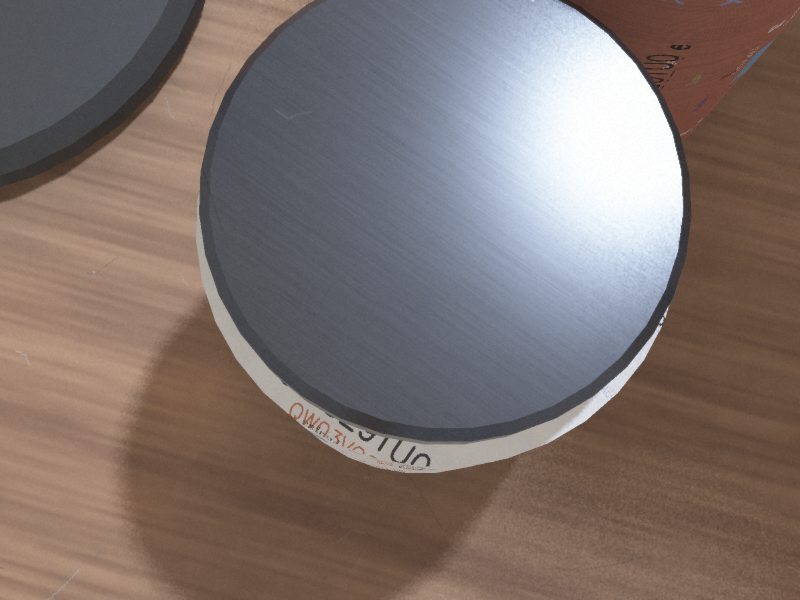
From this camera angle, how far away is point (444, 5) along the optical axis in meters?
0.18

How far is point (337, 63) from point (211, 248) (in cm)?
3.8

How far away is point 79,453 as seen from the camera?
0.28m

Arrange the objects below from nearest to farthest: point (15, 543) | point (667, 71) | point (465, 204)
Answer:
point (465, 204)
point (667, 71)
point (15, 543)

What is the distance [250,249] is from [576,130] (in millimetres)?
57

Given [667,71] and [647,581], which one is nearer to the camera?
[667,71]

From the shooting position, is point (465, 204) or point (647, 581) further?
point (647, 581)

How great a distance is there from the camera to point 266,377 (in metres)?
0.18

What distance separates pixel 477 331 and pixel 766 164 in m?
0.16

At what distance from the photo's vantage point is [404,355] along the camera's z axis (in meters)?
0.17

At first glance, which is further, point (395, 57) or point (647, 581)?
point (647, 581)

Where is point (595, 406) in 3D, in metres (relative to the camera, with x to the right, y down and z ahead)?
(0.035, 0.019, 0.183)

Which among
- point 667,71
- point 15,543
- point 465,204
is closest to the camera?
point 465,204

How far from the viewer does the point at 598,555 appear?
0.896 feet

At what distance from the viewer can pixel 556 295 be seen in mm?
167

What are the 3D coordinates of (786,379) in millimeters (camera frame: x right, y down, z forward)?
(106, 22, 282)

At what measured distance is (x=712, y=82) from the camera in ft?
0.75

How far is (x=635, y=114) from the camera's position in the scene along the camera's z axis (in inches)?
6.81

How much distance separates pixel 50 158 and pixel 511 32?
15.3cm

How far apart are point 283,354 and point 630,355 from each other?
56 mm

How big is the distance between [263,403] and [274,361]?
0.380ft

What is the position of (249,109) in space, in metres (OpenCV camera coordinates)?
(-0.025, -0.032, 0.172)

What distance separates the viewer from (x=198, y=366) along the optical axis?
280mm
